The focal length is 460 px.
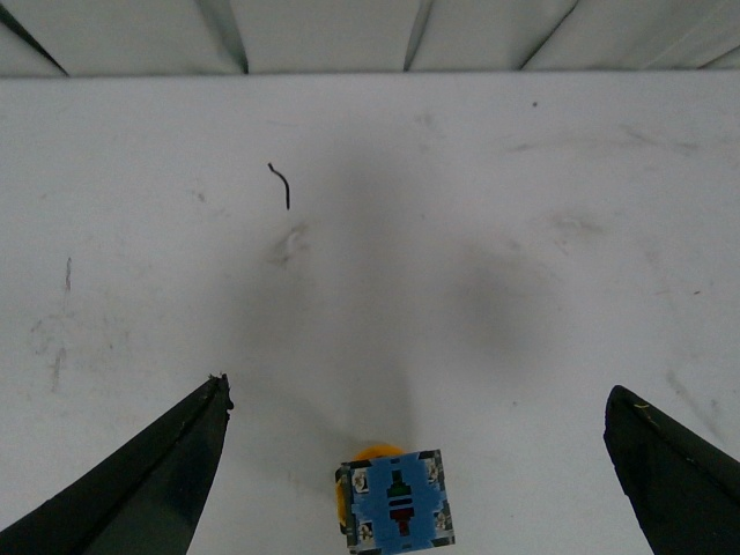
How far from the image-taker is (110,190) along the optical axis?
0.272m

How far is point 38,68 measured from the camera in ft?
0.934

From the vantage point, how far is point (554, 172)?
297 mm

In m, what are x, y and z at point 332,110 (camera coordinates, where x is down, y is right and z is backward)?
(-0.115, -0.025, -0.304)

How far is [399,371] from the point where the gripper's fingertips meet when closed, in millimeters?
142

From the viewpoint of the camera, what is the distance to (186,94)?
0.300 m

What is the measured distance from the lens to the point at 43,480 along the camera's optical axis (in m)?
0.212

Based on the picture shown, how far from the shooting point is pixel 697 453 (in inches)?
3.03

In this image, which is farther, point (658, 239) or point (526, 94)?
point (526, 94)

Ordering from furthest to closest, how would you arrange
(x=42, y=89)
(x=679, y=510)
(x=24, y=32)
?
1. (x=42, y=89)
2. (x=24, y=32)
3. (x=679, y=510)

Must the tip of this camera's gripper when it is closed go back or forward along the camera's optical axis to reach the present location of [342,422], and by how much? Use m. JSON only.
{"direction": "forward", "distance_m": 0.129}

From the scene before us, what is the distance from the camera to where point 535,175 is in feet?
0.970

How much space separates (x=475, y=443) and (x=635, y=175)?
0.207 metres

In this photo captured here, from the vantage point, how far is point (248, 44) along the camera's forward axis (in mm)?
274

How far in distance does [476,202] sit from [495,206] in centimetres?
1.2

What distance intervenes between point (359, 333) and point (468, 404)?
0.223 feet

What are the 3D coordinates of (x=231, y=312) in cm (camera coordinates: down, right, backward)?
(1.5, -7.5, -24.8)

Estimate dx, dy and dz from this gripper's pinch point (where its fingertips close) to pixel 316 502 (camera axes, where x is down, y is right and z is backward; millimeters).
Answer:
(81, -34, -114)

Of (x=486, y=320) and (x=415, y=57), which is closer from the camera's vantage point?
(x=486, y=320)

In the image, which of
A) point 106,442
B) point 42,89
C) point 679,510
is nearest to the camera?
point 679,510

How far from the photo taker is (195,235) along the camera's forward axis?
26.4 centimetres

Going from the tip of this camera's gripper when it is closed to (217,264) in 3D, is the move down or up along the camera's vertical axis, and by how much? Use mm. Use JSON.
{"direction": "up", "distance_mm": 33}

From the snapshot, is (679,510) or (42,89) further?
(42,89)

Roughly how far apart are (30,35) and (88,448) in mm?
228

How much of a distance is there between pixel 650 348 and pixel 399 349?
142 millimetres

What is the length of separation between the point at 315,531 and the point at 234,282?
0.132 meters

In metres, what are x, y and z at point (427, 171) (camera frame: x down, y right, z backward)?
(-0.071, 0.036, -0.291)
